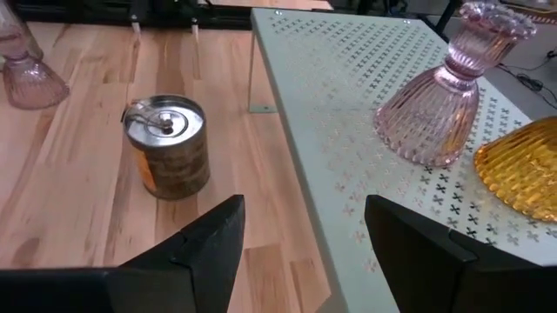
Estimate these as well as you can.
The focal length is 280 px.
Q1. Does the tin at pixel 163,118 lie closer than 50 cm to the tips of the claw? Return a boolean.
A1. true

